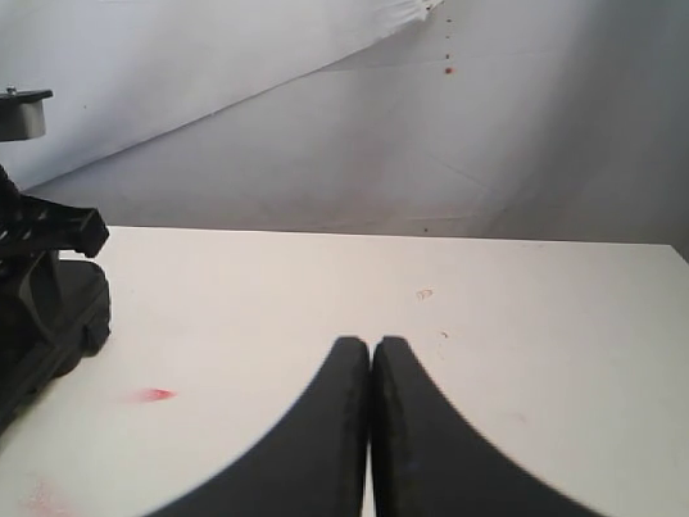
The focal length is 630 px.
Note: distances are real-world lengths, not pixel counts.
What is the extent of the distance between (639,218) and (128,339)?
813 millimetres

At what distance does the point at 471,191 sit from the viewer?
0.994 metres

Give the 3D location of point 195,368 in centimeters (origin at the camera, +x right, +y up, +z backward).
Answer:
(-11.4, -8.4, -49.1)

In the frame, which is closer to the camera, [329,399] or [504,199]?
[329,399]

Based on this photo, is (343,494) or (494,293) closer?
(343,494)

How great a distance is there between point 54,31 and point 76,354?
62.7cm

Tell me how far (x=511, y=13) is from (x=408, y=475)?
0.921 metres

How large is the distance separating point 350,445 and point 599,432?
1.304 ft

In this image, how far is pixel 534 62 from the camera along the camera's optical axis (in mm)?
909

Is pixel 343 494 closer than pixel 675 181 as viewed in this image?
Yes

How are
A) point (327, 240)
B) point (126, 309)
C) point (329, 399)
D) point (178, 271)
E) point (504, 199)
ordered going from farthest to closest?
point (504, 199)
point (327, 240)
point (178, 271)
point (126, 309)
point (329, 399)

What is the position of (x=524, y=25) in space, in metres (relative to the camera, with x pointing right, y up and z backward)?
(0.255, 0.332, -0.888)

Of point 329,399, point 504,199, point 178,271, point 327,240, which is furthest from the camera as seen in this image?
point 504,199

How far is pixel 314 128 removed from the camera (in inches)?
37.90

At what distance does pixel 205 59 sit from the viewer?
926mm

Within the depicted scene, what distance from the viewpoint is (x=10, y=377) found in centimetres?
41.0

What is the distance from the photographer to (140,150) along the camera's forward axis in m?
0.990

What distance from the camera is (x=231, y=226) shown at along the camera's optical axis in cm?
103.7

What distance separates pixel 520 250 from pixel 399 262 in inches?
5.33

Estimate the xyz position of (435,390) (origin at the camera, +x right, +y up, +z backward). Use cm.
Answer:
(1.4, -2.0, -9.5)

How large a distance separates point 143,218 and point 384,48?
1.550ft

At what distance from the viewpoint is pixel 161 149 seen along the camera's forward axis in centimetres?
98.7

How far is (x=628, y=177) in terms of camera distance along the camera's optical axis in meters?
0.973
